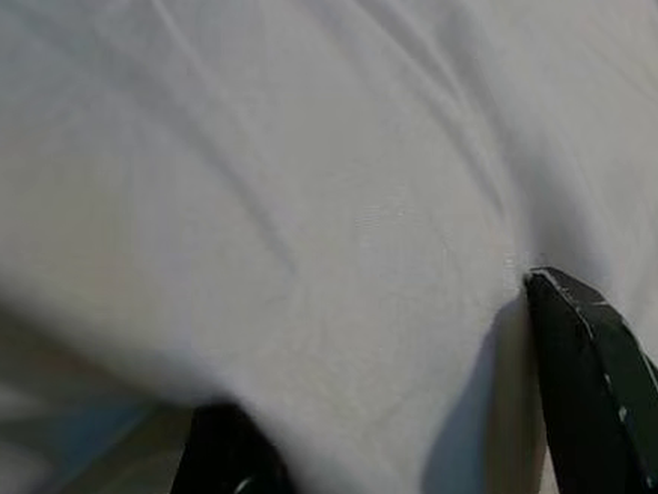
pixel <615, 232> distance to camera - 11.9 centimetres
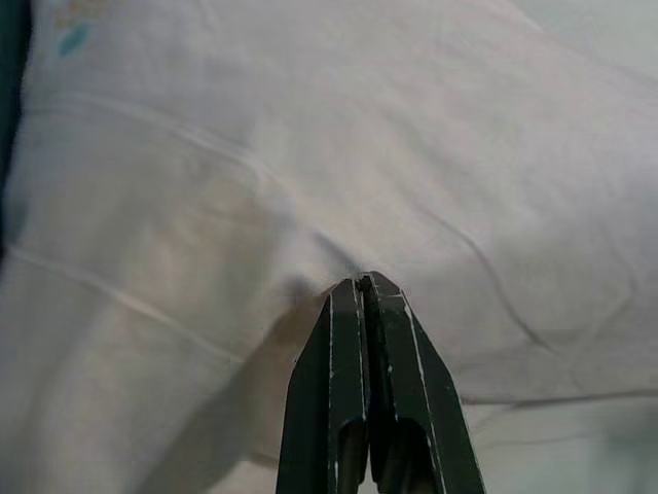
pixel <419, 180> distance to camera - 12.6 centimetres
